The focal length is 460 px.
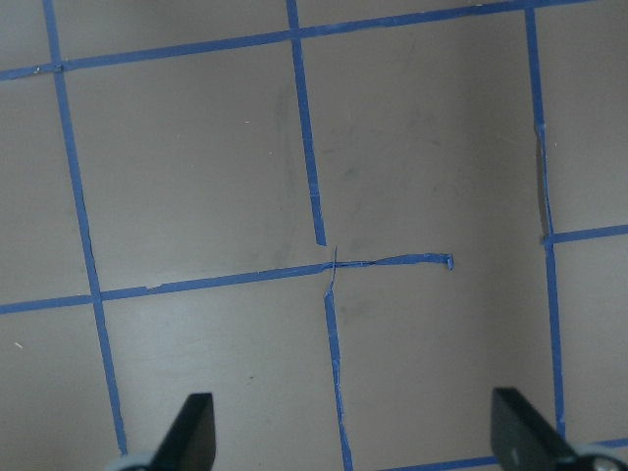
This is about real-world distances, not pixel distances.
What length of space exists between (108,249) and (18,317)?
12.5 centimetres

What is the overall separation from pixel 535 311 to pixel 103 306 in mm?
462

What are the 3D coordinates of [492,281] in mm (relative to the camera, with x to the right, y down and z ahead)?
(188, 46, 484)

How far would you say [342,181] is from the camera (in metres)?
0.472

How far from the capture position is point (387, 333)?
0.490 metres

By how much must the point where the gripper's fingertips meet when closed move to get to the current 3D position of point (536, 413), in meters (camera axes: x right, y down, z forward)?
(0.049, -0.009, -0.034)

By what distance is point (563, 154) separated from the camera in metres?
0.469

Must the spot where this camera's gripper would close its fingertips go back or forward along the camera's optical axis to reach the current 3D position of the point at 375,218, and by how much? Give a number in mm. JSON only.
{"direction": "forward", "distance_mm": 316}

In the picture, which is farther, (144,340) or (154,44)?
(144,340)

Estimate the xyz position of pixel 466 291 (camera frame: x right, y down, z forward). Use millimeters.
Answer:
(161, 58, 485)

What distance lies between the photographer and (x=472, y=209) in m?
0.476

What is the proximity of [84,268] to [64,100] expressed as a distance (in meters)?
0.173

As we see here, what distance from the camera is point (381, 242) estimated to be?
1.572ft

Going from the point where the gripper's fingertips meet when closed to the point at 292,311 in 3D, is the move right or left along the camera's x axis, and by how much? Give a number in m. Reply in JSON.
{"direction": "left", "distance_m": 0.036}

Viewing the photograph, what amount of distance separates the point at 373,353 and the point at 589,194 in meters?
0.281

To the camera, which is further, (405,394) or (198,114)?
(405,394)

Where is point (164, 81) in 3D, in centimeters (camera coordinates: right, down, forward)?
(-15.2, -15.7, 46.0)

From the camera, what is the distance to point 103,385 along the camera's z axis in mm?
495

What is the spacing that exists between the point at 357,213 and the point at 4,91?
1.249ft

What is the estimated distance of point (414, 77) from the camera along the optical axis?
1.510ft

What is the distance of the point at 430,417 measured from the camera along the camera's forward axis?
501 millimetres

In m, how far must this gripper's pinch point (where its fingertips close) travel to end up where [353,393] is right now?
0.357

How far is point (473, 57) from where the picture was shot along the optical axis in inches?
18.05

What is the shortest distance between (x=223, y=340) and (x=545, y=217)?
365 mm
